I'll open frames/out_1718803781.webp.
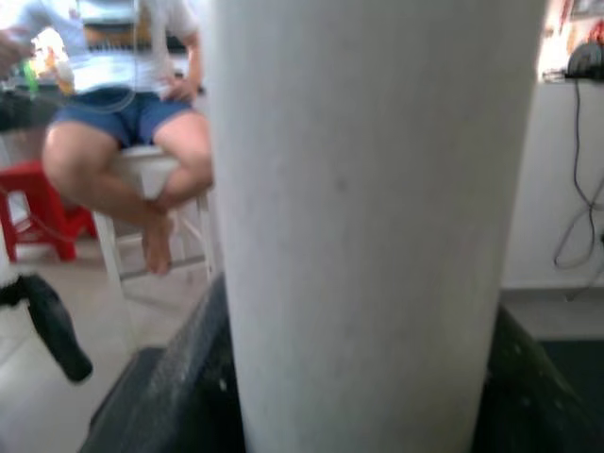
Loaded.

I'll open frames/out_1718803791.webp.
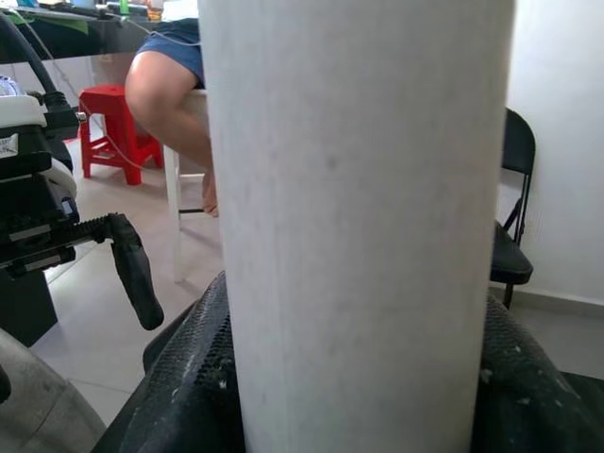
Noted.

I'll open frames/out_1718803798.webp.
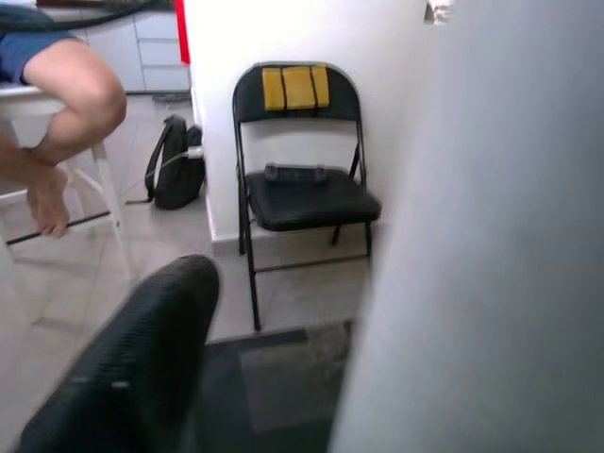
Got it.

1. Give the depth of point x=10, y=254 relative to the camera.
106.5 centimeters.
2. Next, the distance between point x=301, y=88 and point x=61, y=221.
80.0 centimeters.
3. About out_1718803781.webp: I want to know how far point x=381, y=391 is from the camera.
5.5 centimeters.
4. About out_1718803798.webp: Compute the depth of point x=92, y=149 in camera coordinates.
107.5 centimeters.
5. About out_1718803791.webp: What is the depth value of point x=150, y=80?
93.6 centimeters.
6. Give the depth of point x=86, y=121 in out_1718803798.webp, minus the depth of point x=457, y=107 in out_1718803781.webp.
91.0 centimeters.
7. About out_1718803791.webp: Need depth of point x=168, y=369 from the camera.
6.1 centimeters.
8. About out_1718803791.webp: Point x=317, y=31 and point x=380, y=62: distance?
0.8 centimeters.
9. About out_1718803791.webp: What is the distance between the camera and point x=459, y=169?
5.1 centimeters.
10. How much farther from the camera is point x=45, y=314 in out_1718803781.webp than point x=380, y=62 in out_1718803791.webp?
20.2 centimeters.
